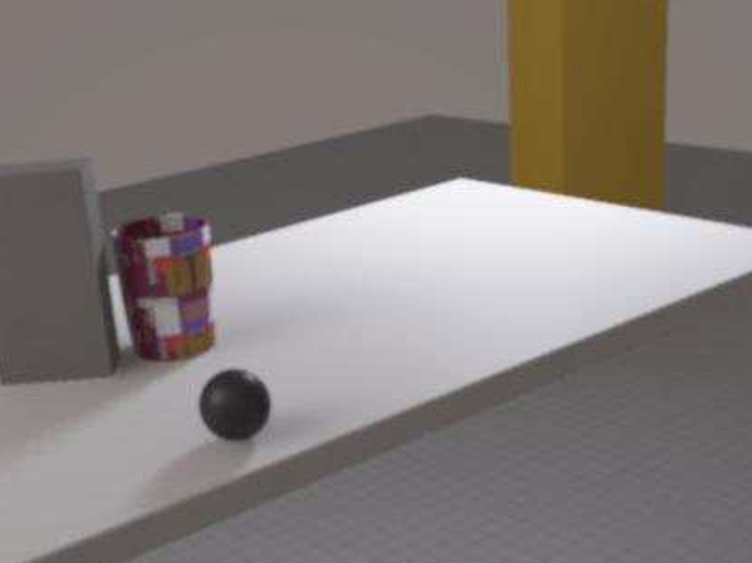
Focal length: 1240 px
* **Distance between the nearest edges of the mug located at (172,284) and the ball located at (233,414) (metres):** 0.166
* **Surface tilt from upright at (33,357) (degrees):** 0
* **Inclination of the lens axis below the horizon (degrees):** 17
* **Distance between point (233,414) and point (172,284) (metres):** 0.223
